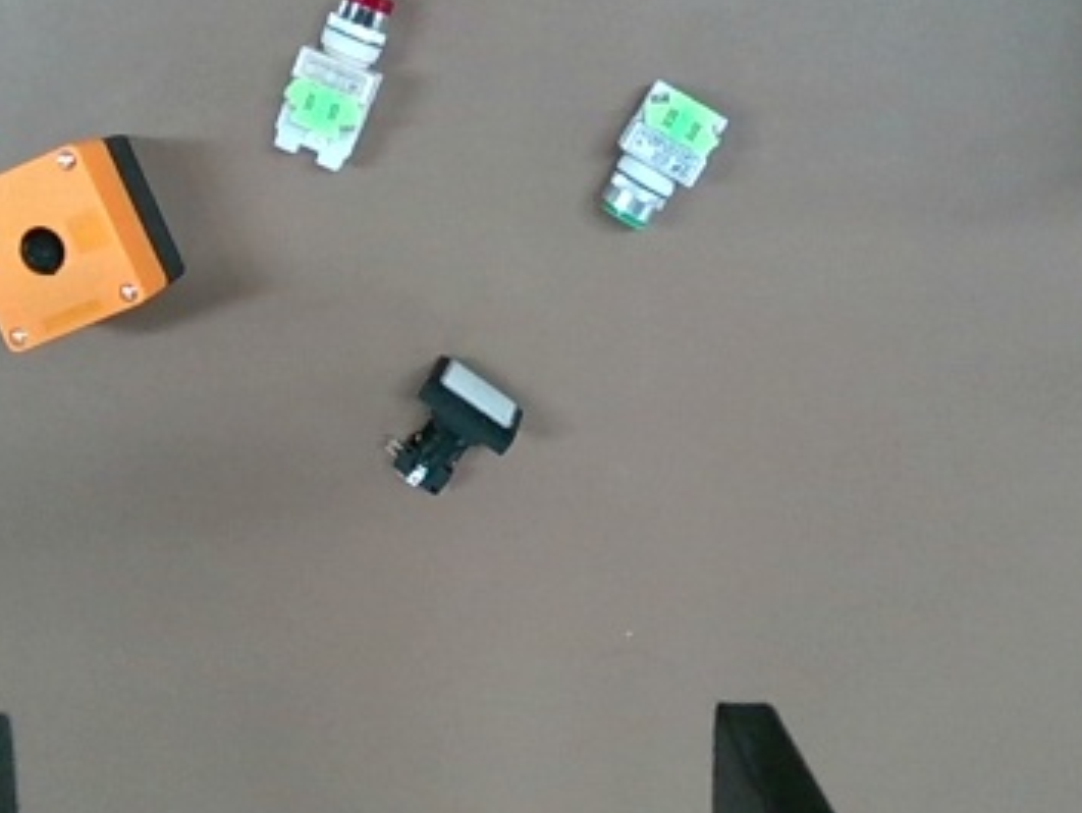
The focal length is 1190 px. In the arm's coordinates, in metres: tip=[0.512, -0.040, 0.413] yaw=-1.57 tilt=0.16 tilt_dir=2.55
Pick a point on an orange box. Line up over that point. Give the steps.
Orange box: pixel (65, 242)
Spot straight below the gripper: (505, 223)
Gap right in the picture ≈ -0.192 m
Gap up in the picture ≈ 0.003 m
Picture right, in the arm's axes = (cos(yaw), sin(yaw)) = (cos(-1.57), sin(-1.57)) = (0.001, -1.000)
Picture up, in the arm's axes = (-sin(yaw), cos(yaw)) = (1.000, 0.001)
Move = gap right × picture right + gap up × picture up = -0.192 × (0.001, -1.000) + 0.003 × (1.000, 0.001) = (0.003, 0.192) m
New position = tip + move = (0.512, -0.040) + (0.003, 0.192) = (0.515, 0.152) m
Distance to move = √(0.003² + 0.192²) = 0.192 m
Already lined up (within 0.02 m)? 0.192 ≥ 0.02, so no
